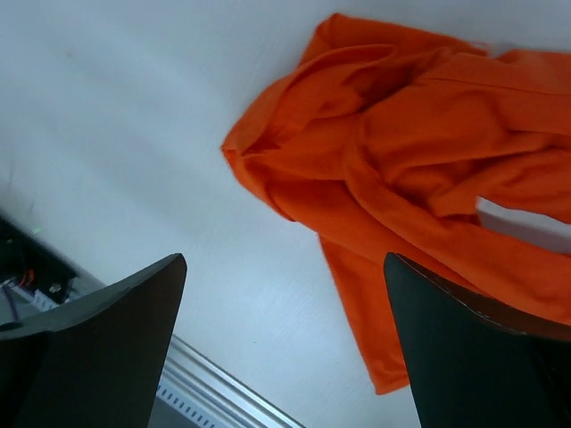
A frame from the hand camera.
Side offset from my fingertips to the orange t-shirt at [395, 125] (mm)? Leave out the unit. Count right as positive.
80
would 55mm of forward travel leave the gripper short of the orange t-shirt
Yes.
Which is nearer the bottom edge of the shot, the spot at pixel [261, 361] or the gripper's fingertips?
The spot at pixel [261, 361].
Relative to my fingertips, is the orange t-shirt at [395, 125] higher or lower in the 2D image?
Higher.
